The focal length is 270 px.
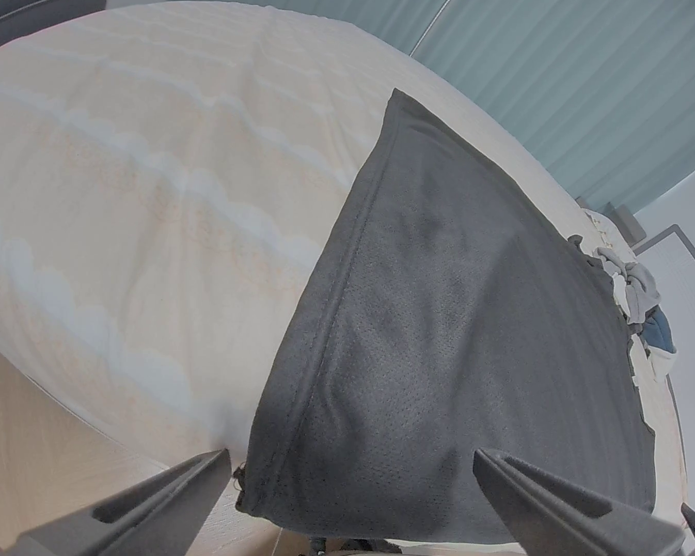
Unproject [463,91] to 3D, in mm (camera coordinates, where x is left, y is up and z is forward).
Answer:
(-615, 1035, 1260)

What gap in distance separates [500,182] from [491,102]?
4.481 feet

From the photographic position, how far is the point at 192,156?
0.401 feet

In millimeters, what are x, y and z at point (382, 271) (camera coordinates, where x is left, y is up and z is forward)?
(-17, 3, 127)

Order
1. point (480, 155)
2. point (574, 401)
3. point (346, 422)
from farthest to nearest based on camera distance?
1. point (480, 155)
2. point (574, 401)
3. point (346, 422)

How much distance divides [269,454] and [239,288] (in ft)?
0.199

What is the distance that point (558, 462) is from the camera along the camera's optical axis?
4.55 inches

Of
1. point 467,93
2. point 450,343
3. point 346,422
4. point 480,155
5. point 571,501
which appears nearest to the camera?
point 571,501

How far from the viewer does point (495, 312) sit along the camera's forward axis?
0.151m

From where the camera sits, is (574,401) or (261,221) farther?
(574,401)

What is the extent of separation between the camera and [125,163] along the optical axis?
0.336 feet

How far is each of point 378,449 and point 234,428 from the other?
5.1 cm

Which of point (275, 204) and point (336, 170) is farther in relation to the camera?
point (336, 170)

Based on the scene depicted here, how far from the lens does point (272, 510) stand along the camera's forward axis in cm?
6.5

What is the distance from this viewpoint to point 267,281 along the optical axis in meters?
0.105

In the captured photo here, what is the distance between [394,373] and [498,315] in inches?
3.66

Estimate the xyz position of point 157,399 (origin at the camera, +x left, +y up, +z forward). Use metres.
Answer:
(0.064, -0.038, 0.072)

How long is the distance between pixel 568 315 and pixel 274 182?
29.4 cm

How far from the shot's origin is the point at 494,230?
221 mm

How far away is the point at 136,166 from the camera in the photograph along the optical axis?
10.4cm

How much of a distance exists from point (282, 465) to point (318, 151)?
178 millimetres

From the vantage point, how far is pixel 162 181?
0.106 metres

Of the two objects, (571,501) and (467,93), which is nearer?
(571,501)
